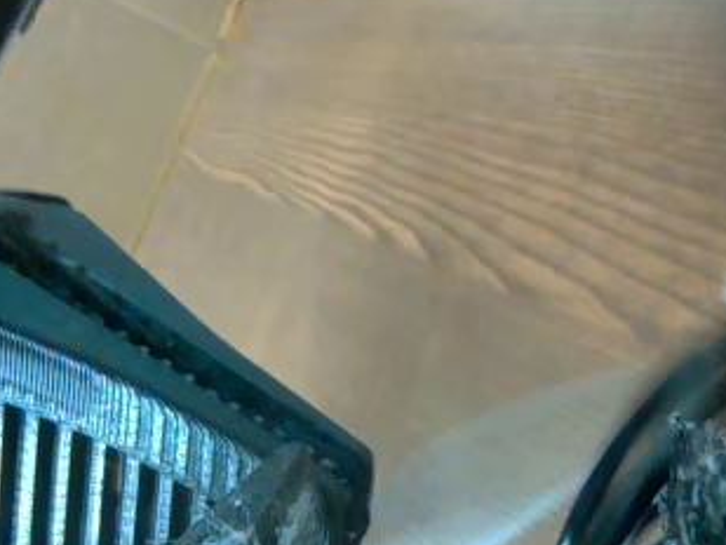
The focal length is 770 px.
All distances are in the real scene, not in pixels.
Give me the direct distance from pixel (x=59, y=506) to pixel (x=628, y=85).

0.336 m

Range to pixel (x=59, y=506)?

0.107 m

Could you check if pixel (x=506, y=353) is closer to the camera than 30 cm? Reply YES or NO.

NO

